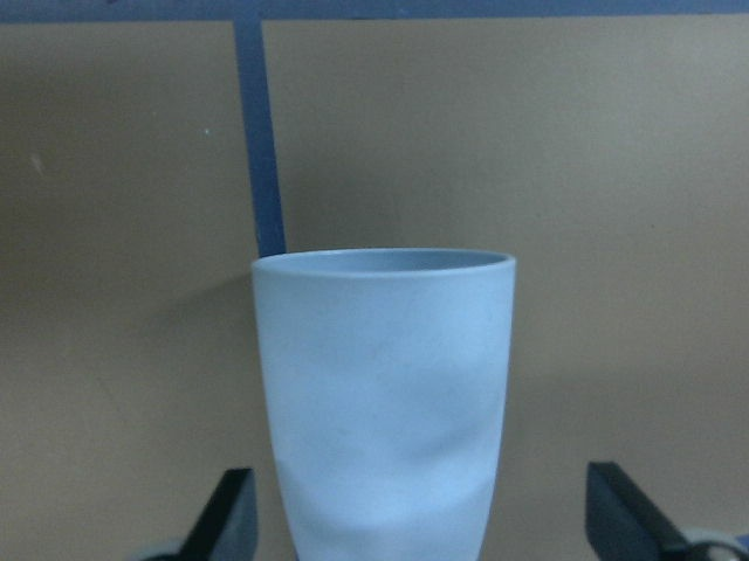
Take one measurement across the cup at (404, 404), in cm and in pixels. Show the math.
True size ~ 7.4 cm
Edges: (267, 404), (503, 404)
Size in pixels = 503 - 267 = 236 px
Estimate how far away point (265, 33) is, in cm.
19.9
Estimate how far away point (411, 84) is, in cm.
20.9
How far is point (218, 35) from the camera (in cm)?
19.6
